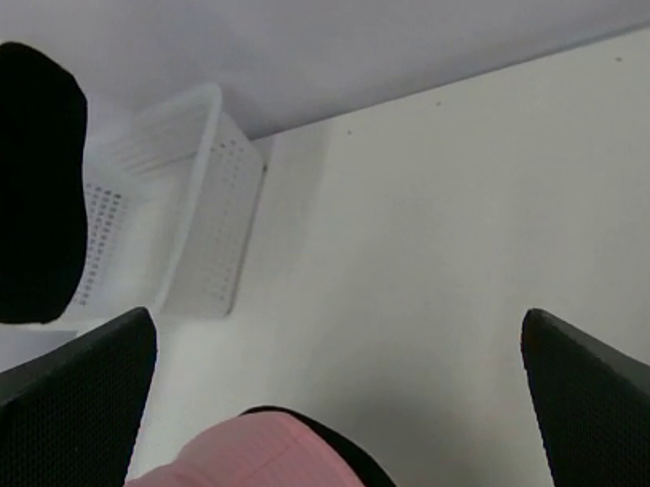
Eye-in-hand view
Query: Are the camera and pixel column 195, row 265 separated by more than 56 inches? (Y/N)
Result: N
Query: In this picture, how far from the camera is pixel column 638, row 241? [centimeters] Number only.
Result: 38.9
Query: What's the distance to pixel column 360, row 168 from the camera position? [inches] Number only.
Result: 23.6
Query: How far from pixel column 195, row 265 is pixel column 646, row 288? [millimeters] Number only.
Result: 391
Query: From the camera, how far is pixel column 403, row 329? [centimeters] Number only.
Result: 49.2
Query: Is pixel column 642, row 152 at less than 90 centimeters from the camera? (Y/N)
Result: Y
